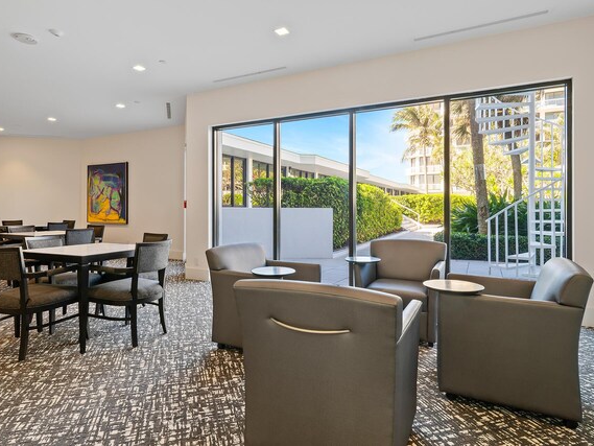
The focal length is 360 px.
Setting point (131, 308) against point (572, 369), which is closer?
point (572, 369)

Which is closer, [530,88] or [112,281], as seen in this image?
[112,281]

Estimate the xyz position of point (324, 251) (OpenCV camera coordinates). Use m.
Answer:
(0.42, 0.44, 5.70)

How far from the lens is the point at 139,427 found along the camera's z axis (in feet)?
6.55

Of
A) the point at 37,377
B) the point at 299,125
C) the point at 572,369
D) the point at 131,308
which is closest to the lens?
the point at 572,369

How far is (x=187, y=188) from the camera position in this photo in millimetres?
6403

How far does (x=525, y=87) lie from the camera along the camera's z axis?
13.9 ft

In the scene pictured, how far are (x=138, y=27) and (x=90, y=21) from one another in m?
0.47

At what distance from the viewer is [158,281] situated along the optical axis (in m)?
3.67

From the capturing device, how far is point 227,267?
3108 millimetres

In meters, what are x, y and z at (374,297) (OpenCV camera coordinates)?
(0.30, 0.29, 1.40)

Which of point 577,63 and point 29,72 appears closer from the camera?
point 577,63

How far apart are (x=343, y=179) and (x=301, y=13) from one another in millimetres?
2342

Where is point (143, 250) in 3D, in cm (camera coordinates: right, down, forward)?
(-137, 24, 319)

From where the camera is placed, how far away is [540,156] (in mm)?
4731

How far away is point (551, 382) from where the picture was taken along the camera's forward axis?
2036 millimetres

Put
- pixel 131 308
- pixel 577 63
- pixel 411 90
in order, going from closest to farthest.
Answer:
pixel 131 308 → pixel 577 63 → pixel 411 90

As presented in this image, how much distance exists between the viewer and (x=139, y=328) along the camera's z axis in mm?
3711

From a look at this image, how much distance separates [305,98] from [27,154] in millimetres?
8540

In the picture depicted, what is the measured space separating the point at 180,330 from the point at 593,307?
14.1 feet

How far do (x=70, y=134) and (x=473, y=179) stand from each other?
31.9 ft

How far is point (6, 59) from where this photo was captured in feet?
15.4

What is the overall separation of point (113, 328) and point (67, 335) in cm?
41
